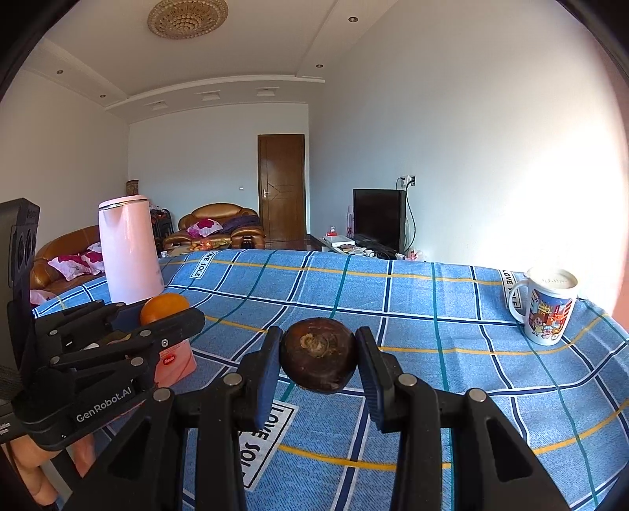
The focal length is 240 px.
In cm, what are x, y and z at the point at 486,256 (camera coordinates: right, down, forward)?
(88.4, -7.3, 103.7)

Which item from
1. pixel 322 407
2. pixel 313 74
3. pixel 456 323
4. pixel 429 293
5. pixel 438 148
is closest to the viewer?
pixel 322 407

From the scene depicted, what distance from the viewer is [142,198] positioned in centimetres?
37.7

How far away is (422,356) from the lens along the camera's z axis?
0.252m

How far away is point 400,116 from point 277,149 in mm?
3023

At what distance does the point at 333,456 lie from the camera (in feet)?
0.472

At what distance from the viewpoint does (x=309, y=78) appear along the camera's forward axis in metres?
2.814

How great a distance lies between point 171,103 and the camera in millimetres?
2838

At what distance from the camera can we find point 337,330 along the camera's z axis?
0.364 feet

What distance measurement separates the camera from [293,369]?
0.101 m

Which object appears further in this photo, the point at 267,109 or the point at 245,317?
the point at 267,109

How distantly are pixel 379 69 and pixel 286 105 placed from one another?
9.024 ft

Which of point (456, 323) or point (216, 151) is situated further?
point (216, 151)

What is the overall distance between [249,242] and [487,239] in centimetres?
286.6

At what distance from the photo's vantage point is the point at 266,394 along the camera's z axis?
0.075 metres

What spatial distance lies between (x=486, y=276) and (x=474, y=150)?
3.451 ft

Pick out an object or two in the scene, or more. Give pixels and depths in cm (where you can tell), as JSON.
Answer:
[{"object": "white picture mug", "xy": [548, 307]}, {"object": "dark brown round fruit", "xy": [319, 355], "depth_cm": 10.3}]

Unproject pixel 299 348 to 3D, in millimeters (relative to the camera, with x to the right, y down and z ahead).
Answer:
(-8, 35, 105)
